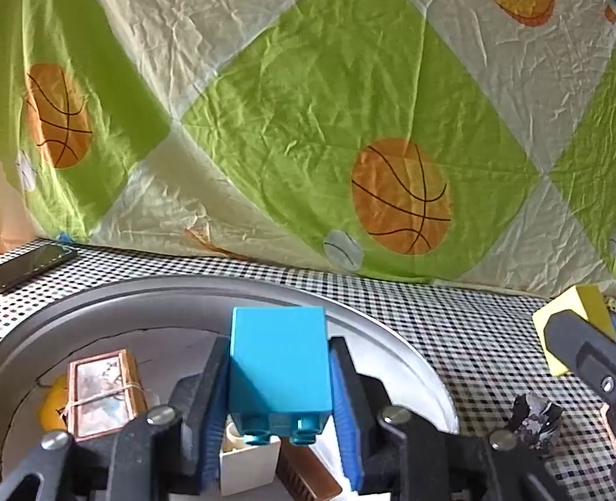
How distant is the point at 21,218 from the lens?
45.8cm

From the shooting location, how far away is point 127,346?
25.8 centimetres

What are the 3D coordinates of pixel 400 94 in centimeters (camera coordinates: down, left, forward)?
(-20.3, -12.4, 42.6)

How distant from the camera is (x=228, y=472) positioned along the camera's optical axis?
150 mm

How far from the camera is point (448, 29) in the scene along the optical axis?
1.312 feet

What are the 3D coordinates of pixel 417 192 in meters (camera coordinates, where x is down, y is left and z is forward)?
(-0.079, -0.149, 0.468)

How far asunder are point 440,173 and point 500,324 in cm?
22.2

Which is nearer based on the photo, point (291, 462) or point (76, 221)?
point (291, 462)

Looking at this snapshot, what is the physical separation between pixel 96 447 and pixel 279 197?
0.428 m

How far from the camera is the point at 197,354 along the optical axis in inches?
11.02

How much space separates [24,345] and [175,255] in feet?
1.082

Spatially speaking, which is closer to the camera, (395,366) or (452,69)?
(395,366)

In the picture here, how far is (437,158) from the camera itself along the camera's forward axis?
0.455 meters

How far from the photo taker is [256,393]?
0.327 ft

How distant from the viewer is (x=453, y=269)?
20.34 inches

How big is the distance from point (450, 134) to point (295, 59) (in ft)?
0.745

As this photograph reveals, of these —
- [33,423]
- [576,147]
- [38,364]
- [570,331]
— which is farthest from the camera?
[576,147]

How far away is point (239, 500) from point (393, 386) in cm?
13.1

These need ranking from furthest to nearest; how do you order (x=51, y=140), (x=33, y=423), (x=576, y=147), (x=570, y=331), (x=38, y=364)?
(x=576, y=147) → (x=51, y=140) → (x=38, y=364) → (x=33, y=423) → (x=570, y=331)

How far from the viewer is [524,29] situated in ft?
1.306

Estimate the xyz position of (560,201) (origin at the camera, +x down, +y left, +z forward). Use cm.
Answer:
(-8.1, -41.8, 47.9)

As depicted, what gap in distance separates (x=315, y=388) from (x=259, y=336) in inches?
0.97

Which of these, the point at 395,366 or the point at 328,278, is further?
the point at 328,278
